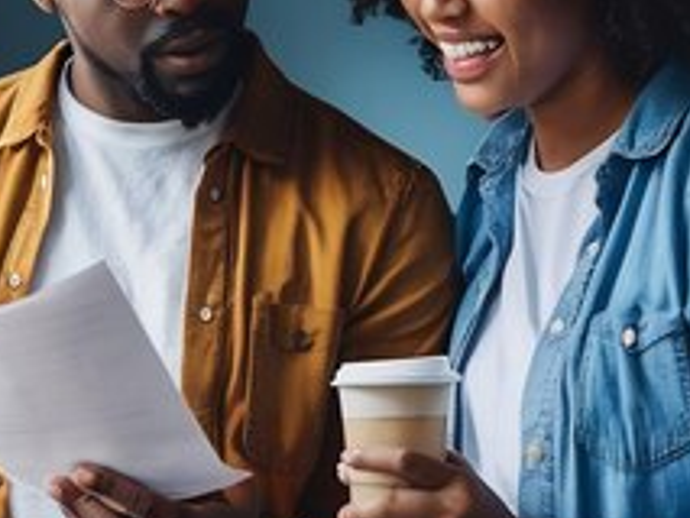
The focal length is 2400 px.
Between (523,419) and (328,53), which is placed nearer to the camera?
(523,419)

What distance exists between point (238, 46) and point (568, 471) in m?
0.53

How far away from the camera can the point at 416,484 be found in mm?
1647

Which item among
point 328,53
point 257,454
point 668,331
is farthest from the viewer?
point 328,53

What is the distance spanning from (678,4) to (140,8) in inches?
18.7

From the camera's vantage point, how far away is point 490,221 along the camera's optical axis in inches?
78.1

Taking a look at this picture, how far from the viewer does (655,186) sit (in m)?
1.78

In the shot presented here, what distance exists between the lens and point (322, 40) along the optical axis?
395 cm

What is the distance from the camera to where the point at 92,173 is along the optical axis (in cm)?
213

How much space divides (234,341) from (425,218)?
199 millimetres

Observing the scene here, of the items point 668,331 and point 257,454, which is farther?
point 257,454

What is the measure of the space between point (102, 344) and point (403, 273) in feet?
1.39

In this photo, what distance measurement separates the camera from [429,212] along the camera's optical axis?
2091mm

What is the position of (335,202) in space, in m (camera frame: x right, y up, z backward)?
(-0.01, 0.05, -2.09)

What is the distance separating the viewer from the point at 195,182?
82.7 inches

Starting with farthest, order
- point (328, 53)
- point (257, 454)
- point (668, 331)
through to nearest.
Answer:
point (328, 53) > point (257, 454) > point (668, 331)

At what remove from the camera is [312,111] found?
7.07ft

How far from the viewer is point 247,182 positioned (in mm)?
2092

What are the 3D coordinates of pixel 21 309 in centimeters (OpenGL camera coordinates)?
(-23, -4, -167)

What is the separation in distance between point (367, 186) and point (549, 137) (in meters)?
0.24

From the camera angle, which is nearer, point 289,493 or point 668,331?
point 668,331

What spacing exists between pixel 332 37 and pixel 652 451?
2268 mm

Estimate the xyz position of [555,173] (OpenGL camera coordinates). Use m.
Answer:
(0.17, 0.07, -1.91)
